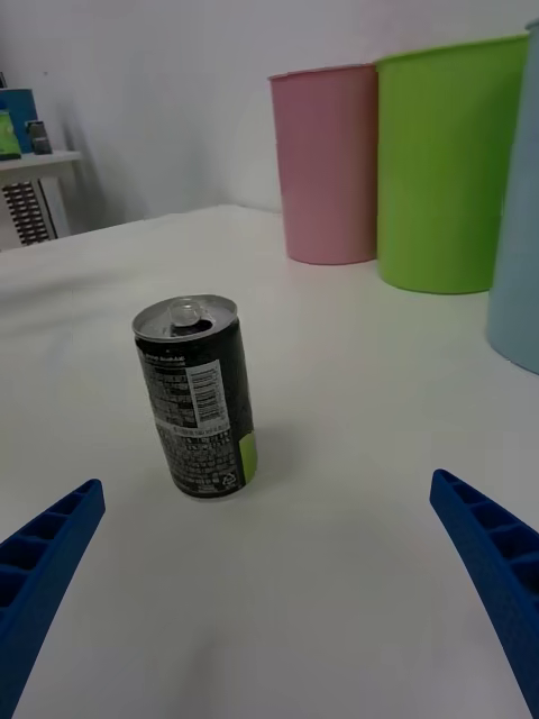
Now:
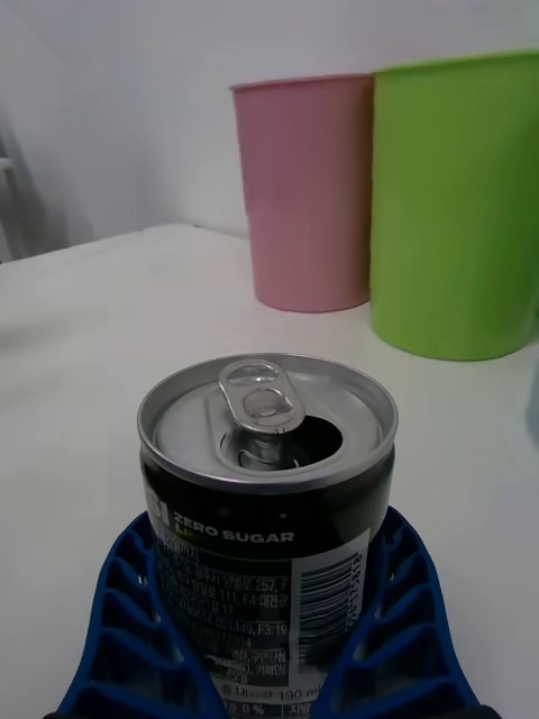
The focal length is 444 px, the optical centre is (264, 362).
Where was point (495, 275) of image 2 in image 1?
[468, 222]
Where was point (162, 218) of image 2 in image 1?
[210, 199]
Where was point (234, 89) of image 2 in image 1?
[271, 79]
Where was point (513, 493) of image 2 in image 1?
[457, 368]
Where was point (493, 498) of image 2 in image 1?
[441, 370]
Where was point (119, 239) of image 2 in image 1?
[173, 215]
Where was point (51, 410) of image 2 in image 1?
[123, 322]
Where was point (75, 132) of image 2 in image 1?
[137, 124]
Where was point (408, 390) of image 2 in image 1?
[396, 312]
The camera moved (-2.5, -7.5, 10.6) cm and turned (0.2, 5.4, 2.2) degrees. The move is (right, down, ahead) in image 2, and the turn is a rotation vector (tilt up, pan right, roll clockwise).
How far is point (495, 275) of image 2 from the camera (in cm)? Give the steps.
In image 1: (468, 222)
Lens distortion: small
With the camera's turn undone = (468, 222) rotated by (-0.2, -5.4, -2.2) degrees = (414, 222)
Shift in x = 414 − 495 = -81 px
Pixels from centre = 414 − 264 = 150 px
Depth = (focal length × move right − pixels from centre × move ahead) / shift = (444 × (-2.5) − 150 × 10.6) / (-81) = (-1110 − 1590) / (-81) = -2700 / (-81) = 33.3 cm
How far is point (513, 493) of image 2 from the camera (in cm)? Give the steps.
In image 1: (457, 368)
Lens distortion: small
With the camera's turn undone = (457, 368) rotated by (-0.2, -5.4, -2.2) degrees = (409, 363)
Shift in y = 363 − 493 = -130 px
Pixels from centre = 363 − 362 = 1 px
Depth = (focal length × move down − pixels from centre × move ahead) / shift = (444 × (-7.5) − 1 × 10.6) / (-130) = (-3330 − 10.6) / (-130) = -3340.6 / (-130) = 25.7 cm
